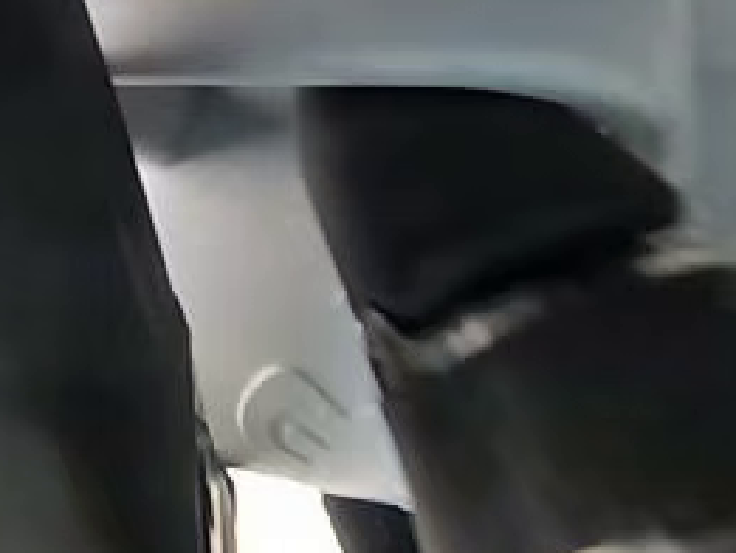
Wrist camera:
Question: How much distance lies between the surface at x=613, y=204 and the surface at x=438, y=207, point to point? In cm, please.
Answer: 1.4 cm

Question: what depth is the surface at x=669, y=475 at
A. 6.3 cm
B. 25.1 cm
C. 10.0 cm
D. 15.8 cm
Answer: A. 6.3 cm

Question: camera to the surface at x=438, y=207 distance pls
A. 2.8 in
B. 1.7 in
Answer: A. 2.8 in

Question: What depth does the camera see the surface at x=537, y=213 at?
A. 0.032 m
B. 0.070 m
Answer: B. 0.070 m

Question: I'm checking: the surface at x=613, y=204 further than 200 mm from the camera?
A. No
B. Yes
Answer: A. No

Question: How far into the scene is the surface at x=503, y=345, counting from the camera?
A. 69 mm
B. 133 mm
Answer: A. 69 mm

